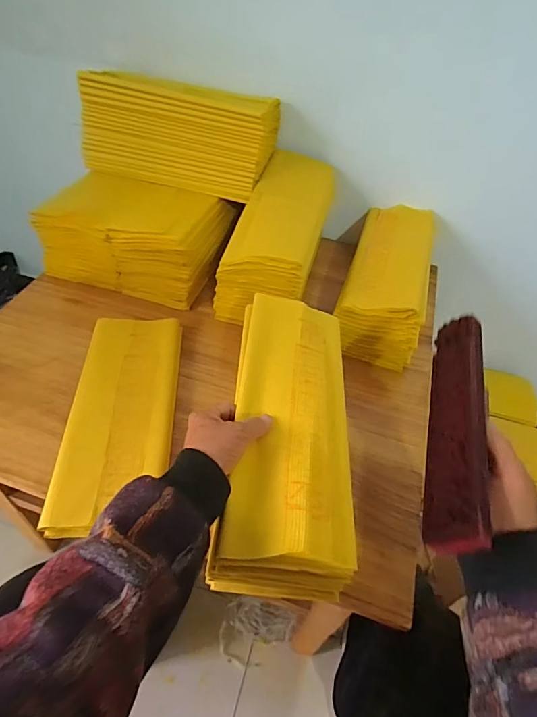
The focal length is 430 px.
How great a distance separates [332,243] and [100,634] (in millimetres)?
785

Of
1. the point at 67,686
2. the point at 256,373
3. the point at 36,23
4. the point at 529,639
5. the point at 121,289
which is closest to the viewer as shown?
the point at 67,686

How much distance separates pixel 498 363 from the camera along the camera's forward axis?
1319mm

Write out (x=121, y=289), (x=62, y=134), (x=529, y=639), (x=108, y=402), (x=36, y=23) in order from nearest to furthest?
(x=529, y=639) < (x=108, y=402) < (x=121, y=289) < (x=36, y=23) < (x=62, y=134)

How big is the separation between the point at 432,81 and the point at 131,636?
4.634 ft

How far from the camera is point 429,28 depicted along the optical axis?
1.11 metres

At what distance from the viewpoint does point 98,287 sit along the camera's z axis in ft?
2.46

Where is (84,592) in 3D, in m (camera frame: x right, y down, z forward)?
(-0.116, 0.148, 0.273)

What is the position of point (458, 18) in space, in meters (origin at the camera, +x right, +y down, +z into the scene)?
(0.469, -0.840, 1.065)

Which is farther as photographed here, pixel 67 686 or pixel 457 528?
pixel 457 528

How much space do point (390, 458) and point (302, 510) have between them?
0.719 feet

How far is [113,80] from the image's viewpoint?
28.34 inches

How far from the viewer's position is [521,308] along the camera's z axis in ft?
4.09

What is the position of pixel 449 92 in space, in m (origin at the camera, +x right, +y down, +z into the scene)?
(0.490, -0.720, 1.166)

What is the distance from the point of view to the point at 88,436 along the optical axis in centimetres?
52.1

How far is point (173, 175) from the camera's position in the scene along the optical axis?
80.5cm

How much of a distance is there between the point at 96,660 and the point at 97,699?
2.0cm

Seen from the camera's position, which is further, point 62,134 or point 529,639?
point 62,134

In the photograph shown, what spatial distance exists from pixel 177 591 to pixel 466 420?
0.27m

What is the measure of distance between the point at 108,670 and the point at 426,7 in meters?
1.44

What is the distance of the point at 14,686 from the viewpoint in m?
0.23

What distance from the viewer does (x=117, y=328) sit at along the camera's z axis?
633 millimetres

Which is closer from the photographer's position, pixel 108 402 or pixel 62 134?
pixel 108 402
